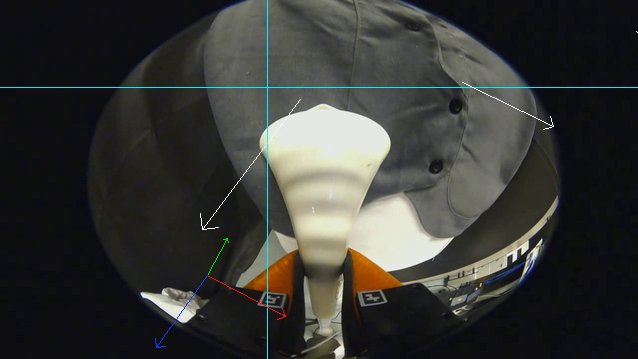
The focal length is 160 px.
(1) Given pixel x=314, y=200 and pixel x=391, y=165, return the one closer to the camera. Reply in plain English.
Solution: The nearer one is pixel x=314, y=200.
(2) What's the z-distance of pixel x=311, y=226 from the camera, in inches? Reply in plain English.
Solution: Depth: 4.6 inches.
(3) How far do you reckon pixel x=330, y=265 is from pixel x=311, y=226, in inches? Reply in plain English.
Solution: approx 1.6 inches
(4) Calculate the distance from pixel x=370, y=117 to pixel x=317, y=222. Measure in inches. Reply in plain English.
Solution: Roughly 4.4 inches in a straight line.
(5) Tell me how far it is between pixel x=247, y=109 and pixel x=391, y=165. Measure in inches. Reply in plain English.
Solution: 6.3 inches
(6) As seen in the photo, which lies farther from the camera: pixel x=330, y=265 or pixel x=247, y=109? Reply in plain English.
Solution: Pixel x=247, y=109, it's more distant.
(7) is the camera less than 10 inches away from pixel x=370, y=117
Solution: Yep.
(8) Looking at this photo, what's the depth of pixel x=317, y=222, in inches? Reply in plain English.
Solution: Approximately 4.6 inches.
